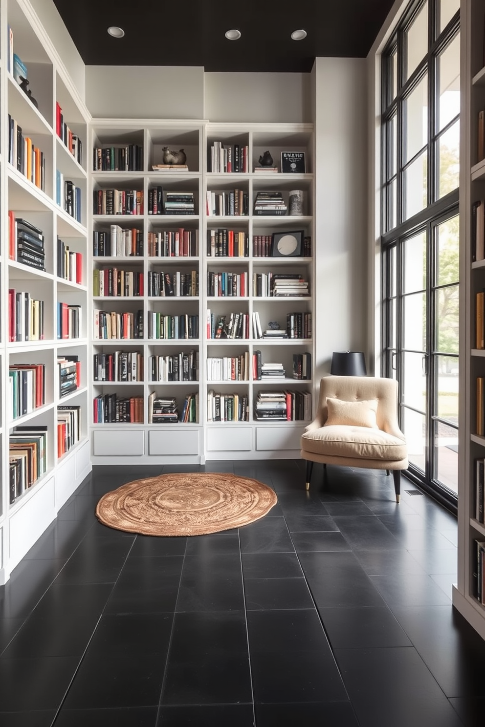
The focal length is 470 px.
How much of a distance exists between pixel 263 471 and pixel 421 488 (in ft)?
4.13

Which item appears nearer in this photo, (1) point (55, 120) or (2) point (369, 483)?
(1) point (55, 120)

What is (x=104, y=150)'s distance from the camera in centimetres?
414

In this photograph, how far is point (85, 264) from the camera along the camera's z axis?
4.03m

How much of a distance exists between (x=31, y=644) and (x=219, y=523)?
50.7 inches

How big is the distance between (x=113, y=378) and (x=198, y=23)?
2953mm

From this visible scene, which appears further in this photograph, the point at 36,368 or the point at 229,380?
the point at 229,380

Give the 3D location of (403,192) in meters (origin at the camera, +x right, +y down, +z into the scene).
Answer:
(1.31, -1.40, 3.81)

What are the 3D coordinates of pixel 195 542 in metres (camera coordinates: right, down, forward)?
(-0.26, 1.01, 2.63)

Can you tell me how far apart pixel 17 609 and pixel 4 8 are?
276 centimetres

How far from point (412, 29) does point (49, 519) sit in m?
4.36

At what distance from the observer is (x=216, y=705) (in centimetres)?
144

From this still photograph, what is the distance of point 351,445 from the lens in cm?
323

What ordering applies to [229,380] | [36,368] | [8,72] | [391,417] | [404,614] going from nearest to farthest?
[404,614] < [8,72] < [36,368] < [391,417] < [229,380]

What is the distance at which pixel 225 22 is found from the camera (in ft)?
11.9

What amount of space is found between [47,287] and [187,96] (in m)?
2.38

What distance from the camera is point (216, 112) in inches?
173

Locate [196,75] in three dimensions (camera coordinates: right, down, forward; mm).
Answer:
(-416, -2588, 4191)

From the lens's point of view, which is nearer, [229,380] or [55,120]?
[55,120]

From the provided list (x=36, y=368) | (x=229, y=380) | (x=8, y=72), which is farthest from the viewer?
(x=229, y=380)

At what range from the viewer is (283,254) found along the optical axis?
4.38 metres

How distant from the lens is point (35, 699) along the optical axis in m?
1.47

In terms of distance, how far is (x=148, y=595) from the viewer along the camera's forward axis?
2086mm
